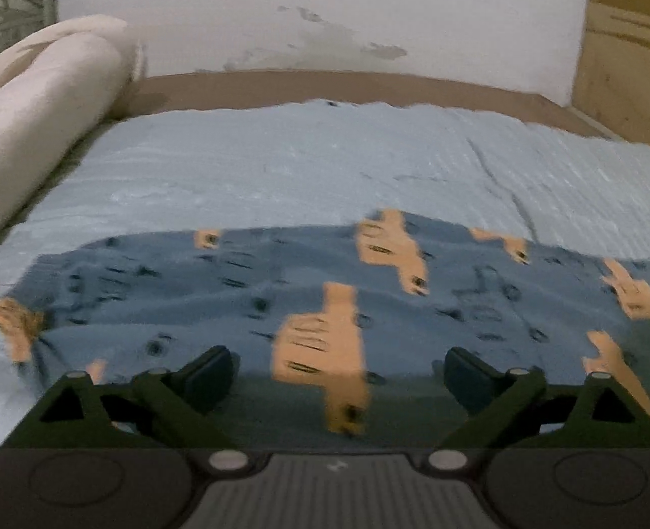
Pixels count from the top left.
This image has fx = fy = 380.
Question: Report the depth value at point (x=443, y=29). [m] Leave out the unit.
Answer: 1.137

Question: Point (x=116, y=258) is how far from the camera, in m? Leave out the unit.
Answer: 0.212

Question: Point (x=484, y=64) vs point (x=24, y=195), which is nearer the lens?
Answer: point (x=24, y=195)

